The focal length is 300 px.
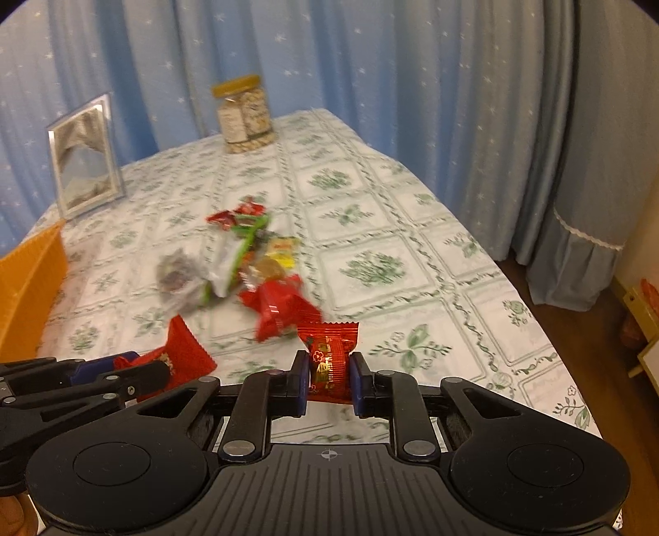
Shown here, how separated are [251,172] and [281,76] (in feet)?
1.395

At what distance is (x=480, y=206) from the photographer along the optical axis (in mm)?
1144

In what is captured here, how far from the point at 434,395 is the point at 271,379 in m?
0.051

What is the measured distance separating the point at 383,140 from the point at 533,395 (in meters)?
0.903

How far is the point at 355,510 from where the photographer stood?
41 mm

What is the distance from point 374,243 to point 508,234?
1.181m

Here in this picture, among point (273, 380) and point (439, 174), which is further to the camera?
point (439, 174)

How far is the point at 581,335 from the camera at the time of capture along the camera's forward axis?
973mm

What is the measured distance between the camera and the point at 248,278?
0.796ft

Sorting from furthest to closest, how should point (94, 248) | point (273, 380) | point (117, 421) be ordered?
point (94, 248)
point (273, 380)
point (117, 421)

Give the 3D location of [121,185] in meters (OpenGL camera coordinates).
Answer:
(-0.378, 0.182, -0.448)

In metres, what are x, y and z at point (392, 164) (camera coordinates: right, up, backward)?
(0.089, 0.169, -0.403)

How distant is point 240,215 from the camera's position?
0.325m

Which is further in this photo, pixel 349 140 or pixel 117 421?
pixel 349 140

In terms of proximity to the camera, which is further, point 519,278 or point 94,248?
point 519,278

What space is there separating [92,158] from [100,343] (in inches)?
16.08

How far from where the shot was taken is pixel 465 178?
107.9 centimetres

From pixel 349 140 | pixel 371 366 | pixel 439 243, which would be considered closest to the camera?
pixel 371 366

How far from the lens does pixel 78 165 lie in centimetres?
41.0

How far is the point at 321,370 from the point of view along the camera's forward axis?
0.428 ft

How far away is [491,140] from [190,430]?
4.033 feet

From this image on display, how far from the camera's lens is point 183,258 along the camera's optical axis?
10.85 inches

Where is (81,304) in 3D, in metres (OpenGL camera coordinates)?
(-0.297, -0.023, -0.281)
